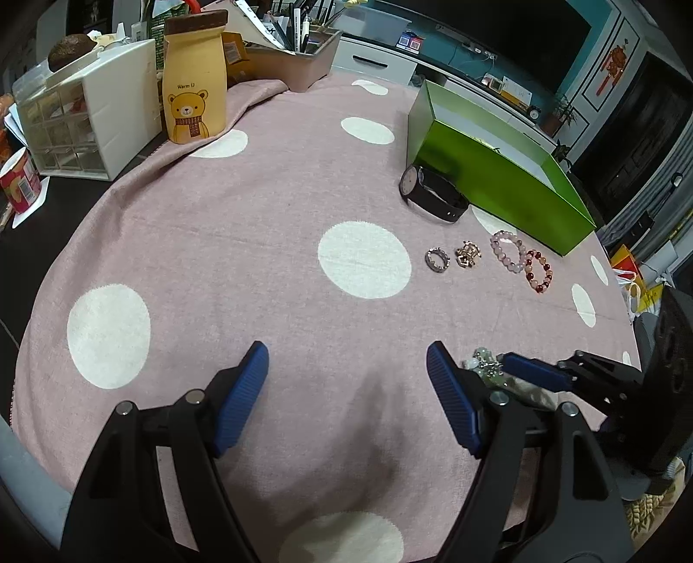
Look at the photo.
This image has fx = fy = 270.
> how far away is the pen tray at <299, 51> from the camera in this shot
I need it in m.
Somewhere near 0.295 metres.
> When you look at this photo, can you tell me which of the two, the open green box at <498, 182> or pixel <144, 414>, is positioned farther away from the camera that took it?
Farther: the open green box at <498, 182>
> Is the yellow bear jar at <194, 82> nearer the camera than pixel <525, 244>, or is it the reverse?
The yellow bear jar at <194, 82>, by the look of it.
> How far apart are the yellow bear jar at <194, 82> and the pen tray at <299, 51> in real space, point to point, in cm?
About 21.9 centimetres, straight-line.
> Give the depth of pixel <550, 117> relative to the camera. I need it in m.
I'd say 1.527 metres.
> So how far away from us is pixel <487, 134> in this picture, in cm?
The camera is 36.7 centimetres from pixel <487, 134>.
